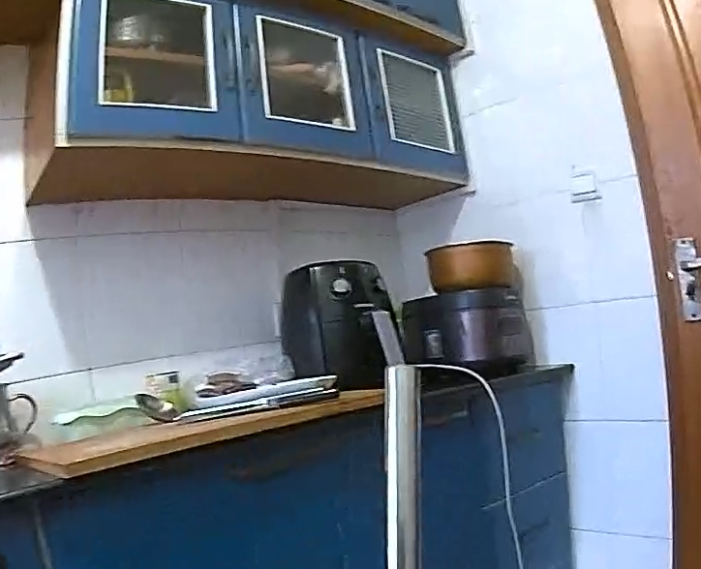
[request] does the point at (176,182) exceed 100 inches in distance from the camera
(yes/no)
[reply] no
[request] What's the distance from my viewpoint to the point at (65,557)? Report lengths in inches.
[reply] about 24.6 inches
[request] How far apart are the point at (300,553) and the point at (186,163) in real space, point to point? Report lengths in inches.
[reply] about 31.2 inches
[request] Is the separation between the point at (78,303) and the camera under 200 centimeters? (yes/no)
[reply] yes
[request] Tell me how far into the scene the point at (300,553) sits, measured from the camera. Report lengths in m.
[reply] about 0.851 meters
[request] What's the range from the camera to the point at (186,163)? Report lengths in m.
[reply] about 1.181 meters
